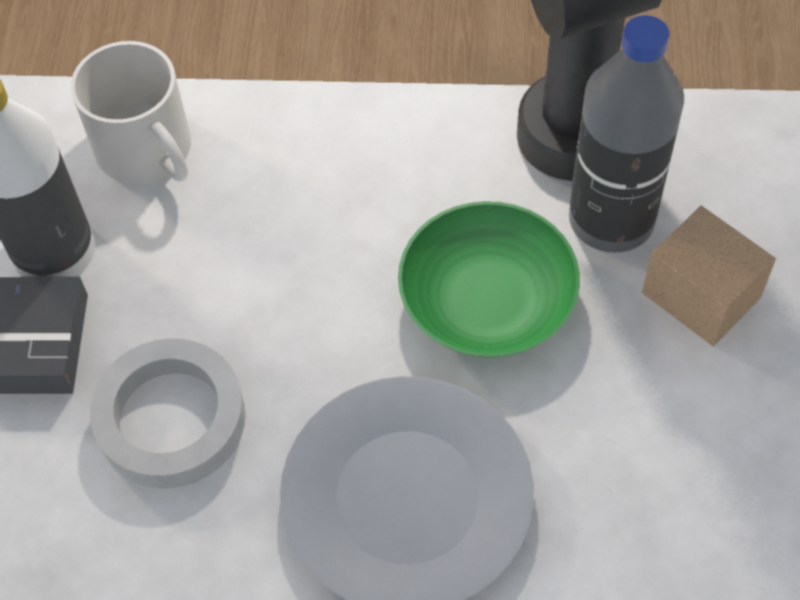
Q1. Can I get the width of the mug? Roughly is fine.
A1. The real-world width of the mug is close to 8 centimeters.

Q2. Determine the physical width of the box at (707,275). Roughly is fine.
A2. The box at (707,275) measures 9 centimeters across.

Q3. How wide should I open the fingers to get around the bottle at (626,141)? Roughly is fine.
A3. The real-world width of the bottle at (626,141) is close to 7 centimeters.

